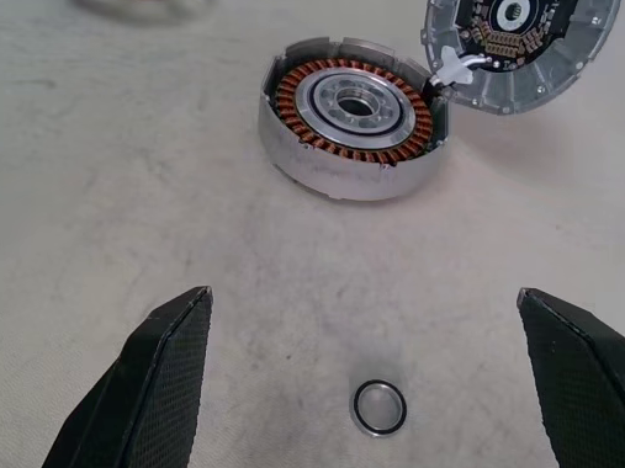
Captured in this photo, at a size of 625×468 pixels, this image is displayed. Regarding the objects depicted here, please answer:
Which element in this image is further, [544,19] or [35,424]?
[544,19]

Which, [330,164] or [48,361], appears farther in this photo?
[330,164]

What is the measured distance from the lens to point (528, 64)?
209 mm

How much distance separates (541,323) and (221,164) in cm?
16.1

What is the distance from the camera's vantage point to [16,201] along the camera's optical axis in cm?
18.9

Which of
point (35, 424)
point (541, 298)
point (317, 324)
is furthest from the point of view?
point (317, 324)

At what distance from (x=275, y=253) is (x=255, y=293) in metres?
0.021

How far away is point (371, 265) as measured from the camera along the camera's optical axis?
0.662 feet

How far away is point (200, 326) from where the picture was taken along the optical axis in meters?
0.098

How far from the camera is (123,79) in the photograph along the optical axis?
0.794 feet

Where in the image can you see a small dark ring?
[377,407]

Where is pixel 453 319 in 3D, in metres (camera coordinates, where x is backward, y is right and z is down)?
(-0.192, 0.056, 0.034)

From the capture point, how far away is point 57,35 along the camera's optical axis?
0.257 m

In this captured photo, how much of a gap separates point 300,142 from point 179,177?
0.182 feet

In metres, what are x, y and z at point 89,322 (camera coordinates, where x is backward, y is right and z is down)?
(-0.166, -0.077, 0.030)

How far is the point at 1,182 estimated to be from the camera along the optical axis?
0.193 m

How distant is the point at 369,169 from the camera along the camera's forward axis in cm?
20.3

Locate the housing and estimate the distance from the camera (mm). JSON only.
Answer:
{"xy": [355, 122], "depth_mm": 218}

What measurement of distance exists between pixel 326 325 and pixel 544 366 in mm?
96
